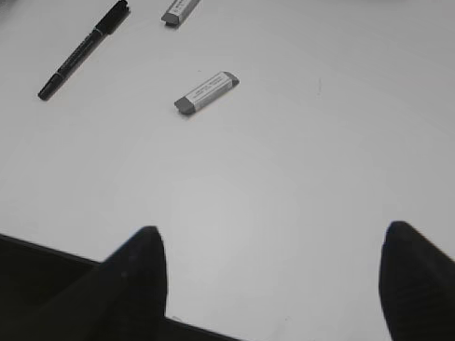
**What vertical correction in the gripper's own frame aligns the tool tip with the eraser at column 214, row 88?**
down 36mm

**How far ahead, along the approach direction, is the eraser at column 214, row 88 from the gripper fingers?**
311mm

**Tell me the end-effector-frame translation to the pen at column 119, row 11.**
left 152mm / up 21mm / forward 400mm

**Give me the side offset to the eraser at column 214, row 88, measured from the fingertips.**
left 49mm

